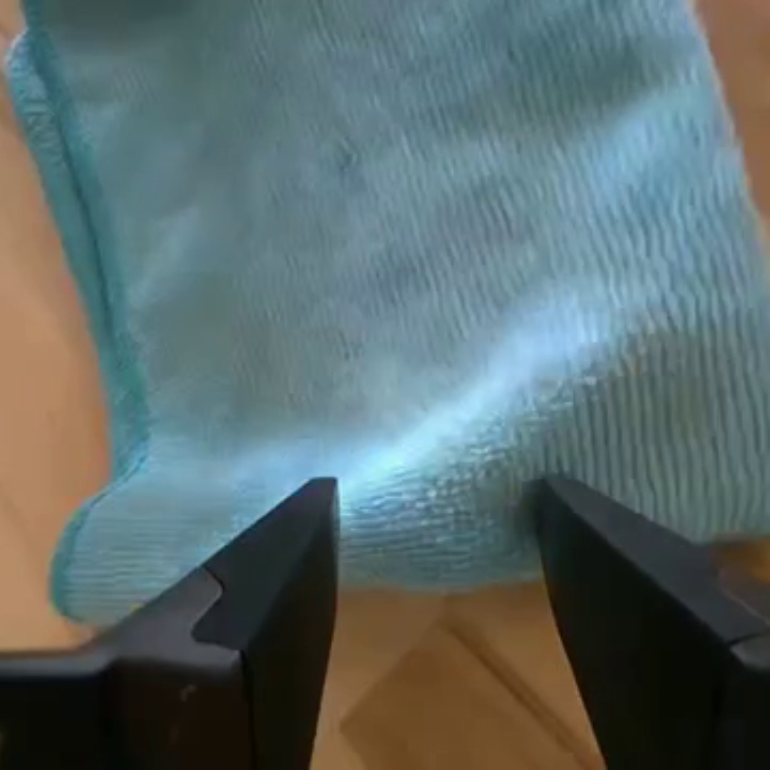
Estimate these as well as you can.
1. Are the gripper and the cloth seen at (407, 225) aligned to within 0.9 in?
no
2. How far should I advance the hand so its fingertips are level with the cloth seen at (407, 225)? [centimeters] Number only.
5.1
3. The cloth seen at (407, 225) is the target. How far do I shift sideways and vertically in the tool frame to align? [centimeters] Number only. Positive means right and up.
-0.4, 3.7
